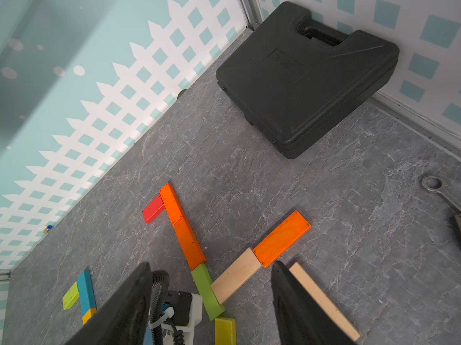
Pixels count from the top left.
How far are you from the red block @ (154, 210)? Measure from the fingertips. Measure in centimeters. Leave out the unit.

36.5

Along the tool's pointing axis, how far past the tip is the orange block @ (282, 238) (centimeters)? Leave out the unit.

15.1

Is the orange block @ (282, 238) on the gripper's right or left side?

right

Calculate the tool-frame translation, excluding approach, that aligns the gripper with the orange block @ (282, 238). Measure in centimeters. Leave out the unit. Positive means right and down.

[10.3, 12.9]

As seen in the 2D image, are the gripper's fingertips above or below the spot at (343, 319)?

above

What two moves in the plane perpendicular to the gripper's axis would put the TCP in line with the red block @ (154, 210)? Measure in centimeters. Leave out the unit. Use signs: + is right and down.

[-13.2, 18.8]

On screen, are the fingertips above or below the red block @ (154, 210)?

below

